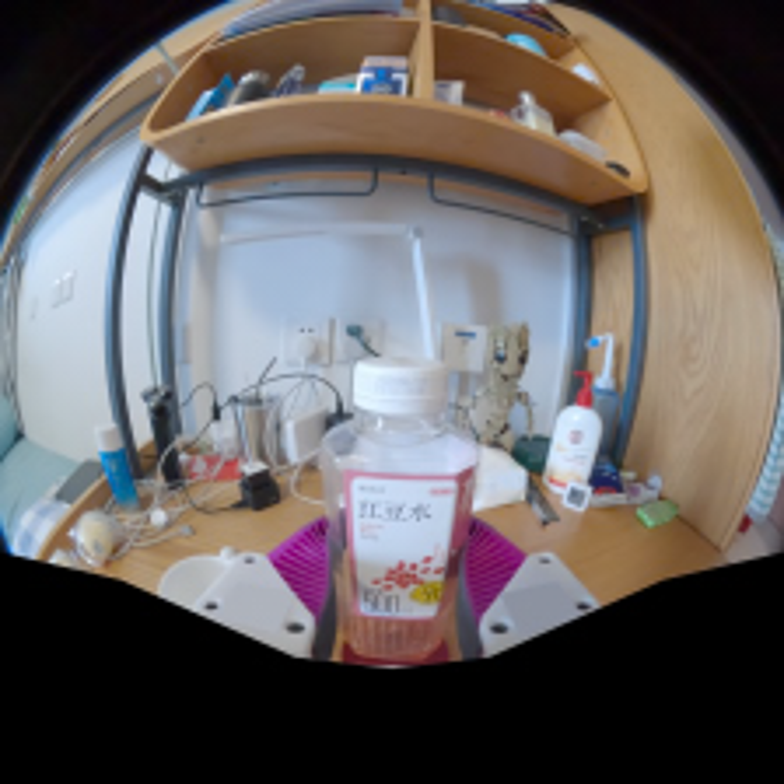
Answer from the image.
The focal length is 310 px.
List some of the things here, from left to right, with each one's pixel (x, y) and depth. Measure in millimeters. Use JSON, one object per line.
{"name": "black cylindrical bottle", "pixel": [159, 404], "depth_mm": 329}
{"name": "black power adapter", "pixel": [257, 484], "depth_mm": 349}
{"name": "white power strip", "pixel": [302, 435], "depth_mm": 428}
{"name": "black power adapter", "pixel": [337, 418], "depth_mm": 456}
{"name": "beige robot figurine", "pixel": [491, 404], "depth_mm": 467}
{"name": "white pump bottle", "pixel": [575, 442], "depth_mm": 381}

